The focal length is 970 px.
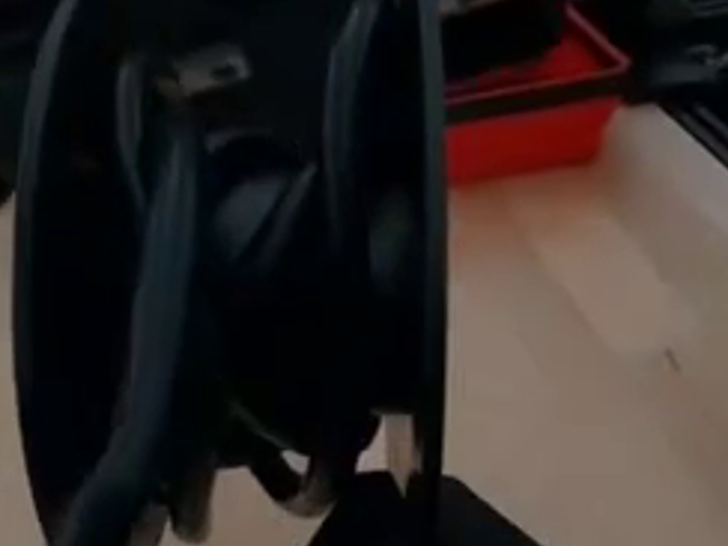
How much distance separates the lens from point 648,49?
59.4 centimetres

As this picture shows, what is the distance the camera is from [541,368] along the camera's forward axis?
1.291 feet

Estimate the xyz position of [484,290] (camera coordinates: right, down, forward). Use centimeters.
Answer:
(5.4, 0.9, 43.7)

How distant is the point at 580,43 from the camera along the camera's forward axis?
53.1 cm

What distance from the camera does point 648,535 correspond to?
322 millimetres

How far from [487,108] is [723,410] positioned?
188 millimetres

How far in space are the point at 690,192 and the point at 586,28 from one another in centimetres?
10.6

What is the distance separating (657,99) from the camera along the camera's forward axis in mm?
566

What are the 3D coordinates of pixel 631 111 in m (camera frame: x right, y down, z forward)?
(0.150, -0.090, 0.561)

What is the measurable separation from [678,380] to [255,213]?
30.7 cm

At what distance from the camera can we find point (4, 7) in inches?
8.44

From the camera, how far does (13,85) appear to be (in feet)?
0.713

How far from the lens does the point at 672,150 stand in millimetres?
524

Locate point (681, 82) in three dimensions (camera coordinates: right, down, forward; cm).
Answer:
(18.1, -10.8, 56.8)

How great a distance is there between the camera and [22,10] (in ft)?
0.705
